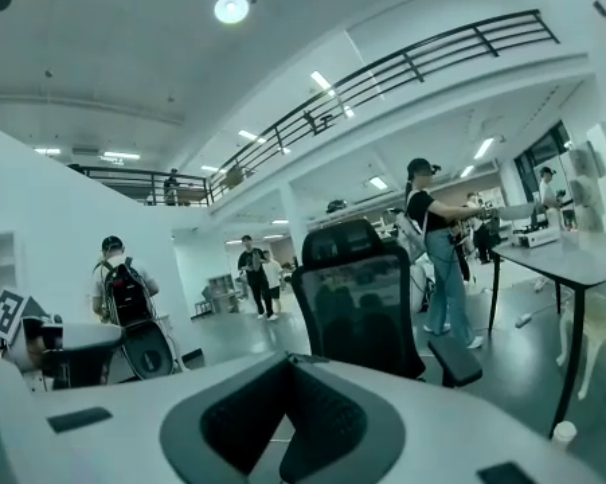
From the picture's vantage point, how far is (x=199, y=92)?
4479mm

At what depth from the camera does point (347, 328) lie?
0.824m

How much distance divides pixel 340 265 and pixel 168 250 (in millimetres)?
2611

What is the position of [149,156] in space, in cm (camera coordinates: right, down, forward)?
(-566.5, -326.4, 608.7)

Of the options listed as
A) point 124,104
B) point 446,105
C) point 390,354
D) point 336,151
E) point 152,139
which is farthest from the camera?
point 152,139

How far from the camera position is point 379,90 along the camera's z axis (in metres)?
2.804

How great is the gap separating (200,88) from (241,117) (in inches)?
59.37

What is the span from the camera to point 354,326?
2.676ft

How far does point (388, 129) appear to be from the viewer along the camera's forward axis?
256.9 cm

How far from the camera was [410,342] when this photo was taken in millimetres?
713

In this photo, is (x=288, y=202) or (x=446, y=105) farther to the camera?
(x=288, y=202)

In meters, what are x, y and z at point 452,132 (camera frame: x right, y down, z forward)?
(2.756, -2.007, 3.046)

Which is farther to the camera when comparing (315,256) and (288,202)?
(288,202)

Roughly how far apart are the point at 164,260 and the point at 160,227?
0.476m

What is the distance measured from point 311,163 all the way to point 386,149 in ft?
4.563

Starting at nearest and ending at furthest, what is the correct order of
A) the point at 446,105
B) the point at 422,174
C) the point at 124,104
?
the point at 422,174 < the point at 446,105 < the point at 124,104

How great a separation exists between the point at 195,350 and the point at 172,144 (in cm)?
689.6

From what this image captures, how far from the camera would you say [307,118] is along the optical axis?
11.728 feet

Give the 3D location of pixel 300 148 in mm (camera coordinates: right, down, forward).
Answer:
(-32, -1588, 3279)

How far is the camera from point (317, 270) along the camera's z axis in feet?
3.076

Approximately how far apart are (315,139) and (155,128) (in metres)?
5.538

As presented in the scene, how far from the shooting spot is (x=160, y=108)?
442.1cm

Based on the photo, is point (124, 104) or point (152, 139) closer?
point (124, 104)
